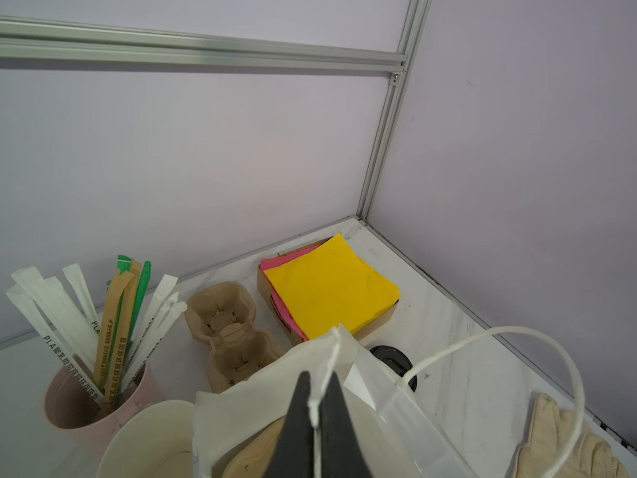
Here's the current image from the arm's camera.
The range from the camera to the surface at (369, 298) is 53.3 cm.
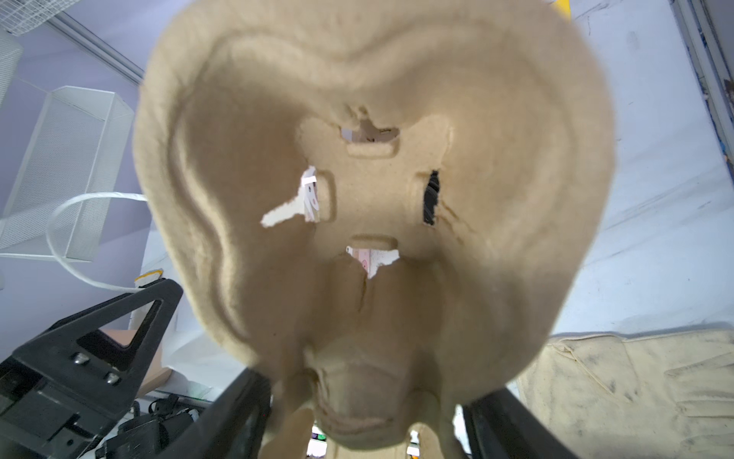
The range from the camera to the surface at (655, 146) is 36.6 cm.
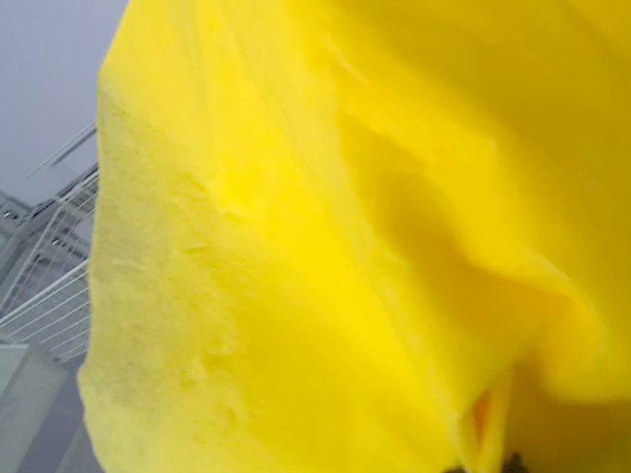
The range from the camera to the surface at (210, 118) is 12.7 cm.
